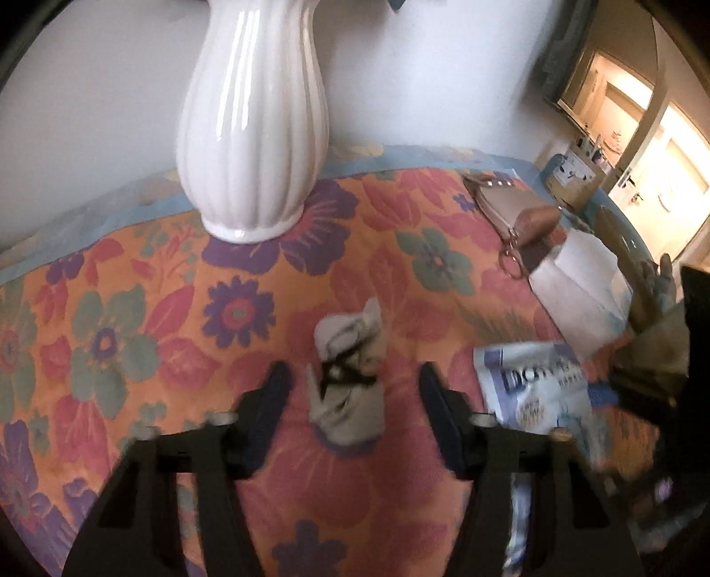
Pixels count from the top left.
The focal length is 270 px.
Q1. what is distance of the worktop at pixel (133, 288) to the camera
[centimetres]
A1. 12.2 centimetres.

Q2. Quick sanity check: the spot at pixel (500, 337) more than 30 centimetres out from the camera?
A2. No.

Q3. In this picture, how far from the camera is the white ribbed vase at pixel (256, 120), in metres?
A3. 0.097 metres.

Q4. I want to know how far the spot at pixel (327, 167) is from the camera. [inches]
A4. 8.9 inches.

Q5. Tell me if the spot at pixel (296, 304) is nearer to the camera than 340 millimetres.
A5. Yes.

